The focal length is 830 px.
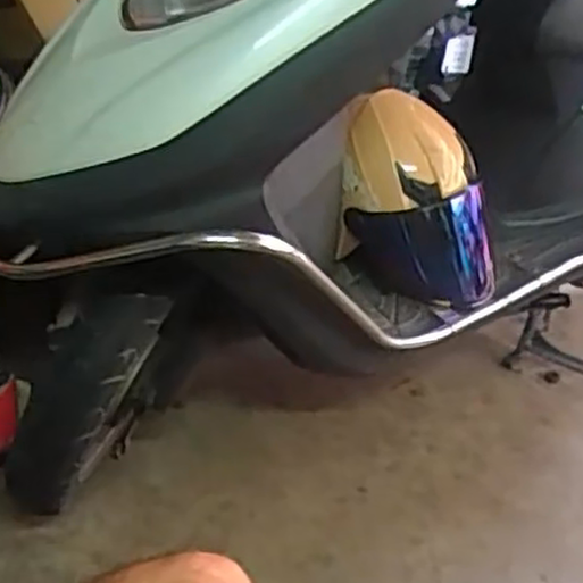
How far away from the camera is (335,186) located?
4.171 feet

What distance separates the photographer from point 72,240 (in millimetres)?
918

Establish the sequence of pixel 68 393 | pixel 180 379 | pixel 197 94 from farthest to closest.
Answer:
pixel 180 379 > pixel 68 393 > pixel 197 94

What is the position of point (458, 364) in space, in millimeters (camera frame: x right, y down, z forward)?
(331, 147, 1721)

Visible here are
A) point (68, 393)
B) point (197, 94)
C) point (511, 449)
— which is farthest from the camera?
point (511, 449)

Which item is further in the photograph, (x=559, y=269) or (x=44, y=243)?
(x=559, y=269)

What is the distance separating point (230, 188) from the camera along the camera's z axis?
895mm

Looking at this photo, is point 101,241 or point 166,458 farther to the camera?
point 166,458

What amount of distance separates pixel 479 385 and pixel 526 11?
0.70 meters

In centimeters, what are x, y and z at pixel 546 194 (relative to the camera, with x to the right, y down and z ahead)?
(42.5, -16.4, 146.3)

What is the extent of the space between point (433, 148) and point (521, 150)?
229mm

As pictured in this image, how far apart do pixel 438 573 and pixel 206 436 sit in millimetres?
436

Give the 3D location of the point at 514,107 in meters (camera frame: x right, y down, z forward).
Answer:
(0.367, -0.308, 1.437)

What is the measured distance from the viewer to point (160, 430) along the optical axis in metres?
1.44

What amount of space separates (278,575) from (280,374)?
440mm

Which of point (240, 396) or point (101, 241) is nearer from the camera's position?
point (101, 241)

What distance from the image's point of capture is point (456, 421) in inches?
61.72

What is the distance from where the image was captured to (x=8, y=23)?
4.342ft

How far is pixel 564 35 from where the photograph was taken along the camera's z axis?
1.36 meters

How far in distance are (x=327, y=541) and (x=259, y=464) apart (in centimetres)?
18.3

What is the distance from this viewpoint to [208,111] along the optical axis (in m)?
0.88

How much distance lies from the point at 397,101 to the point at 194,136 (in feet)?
1.83

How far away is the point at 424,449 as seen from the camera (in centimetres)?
149.4
